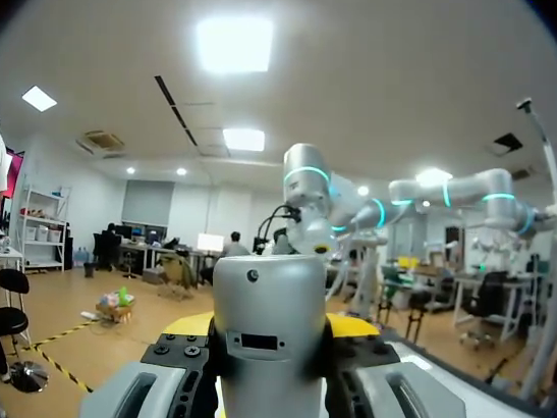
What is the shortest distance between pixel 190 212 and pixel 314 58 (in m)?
4.160

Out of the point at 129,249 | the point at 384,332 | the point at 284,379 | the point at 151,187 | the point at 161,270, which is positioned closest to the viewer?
the point at 284,379

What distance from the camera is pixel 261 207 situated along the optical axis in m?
4.834

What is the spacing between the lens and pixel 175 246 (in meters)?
4.460

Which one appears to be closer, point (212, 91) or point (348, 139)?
point (212, 91)

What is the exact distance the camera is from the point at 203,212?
4.725 meters

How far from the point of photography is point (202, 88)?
2.009 m

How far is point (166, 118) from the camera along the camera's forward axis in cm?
253.9

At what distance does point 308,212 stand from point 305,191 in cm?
4.7

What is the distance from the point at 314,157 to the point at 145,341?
7.057ft

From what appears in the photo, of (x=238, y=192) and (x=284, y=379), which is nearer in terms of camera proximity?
(x=284, y=379)

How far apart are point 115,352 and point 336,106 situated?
330.5 centimetres

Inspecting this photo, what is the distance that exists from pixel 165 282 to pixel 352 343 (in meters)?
4.247

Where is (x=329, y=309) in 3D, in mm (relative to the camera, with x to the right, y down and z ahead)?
(872, 1689, 3307)

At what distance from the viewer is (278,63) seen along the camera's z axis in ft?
5.501

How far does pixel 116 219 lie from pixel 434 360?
6.244 metres

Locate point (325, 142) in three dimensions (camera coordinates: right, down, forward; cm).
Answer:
(70.6, -101.3, 310.7)

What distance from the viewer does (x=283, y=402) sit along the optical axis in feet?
0.199

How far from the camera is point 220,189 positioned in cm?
485.4

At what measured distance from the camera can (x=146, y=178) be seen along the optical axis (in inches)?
184.20

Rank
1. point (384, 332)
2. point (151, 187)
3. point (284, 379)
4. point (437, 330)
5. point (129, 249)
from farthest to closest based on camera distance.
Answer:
1. point (151, 187)
2. point (129, 249)
3. point (437, 330)
4. point (384, 332)
5. point (284, 379)

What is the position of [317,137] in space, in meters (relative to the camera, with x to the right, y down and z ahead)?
(0.562, -1.049, 2.992)

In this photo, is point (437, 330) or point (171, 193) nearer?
point (437, 330)
